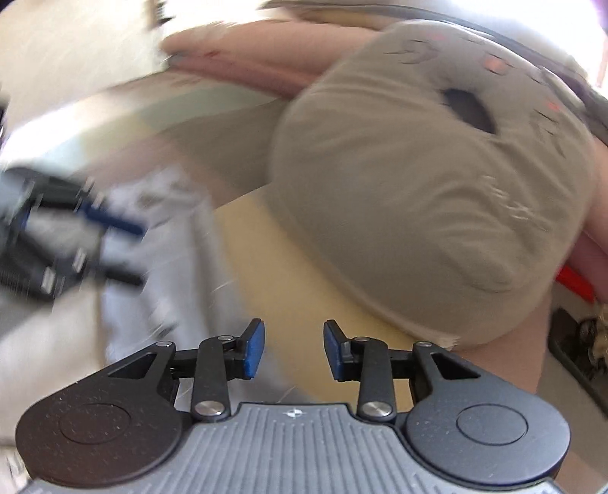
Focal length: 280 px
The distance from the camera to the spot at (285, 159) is 24 cm.
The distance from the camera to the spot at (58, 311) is 16 cm.
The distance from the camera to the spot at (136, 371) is 7 cm.
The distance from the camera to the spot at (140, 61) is 106 cm.
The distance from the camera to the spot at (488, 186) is 17 cm.
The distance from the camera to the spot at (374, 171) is 20 cm.
